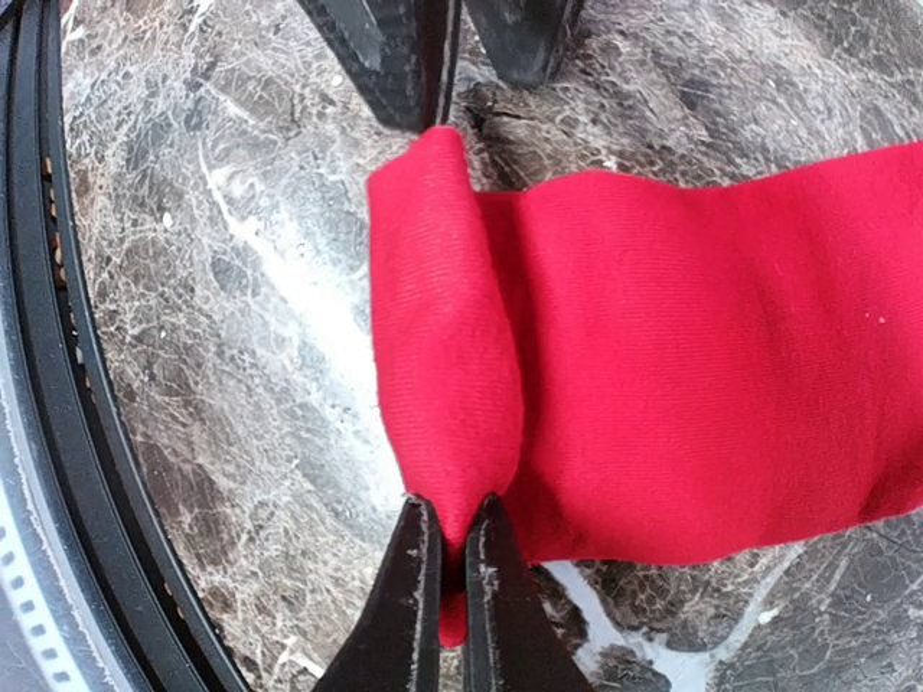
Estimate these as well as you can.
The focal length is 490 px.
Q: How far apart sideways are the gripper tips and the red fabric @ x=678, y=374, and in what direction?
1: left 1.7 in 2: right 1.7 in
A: 2
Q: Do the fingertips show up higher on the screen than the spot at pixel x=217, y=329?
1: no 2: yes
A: 1
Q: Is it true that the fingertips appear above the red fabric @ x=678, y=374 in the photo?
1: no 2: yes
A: 1
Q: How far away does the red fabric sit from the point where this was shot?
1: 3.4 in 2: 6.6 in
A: 1
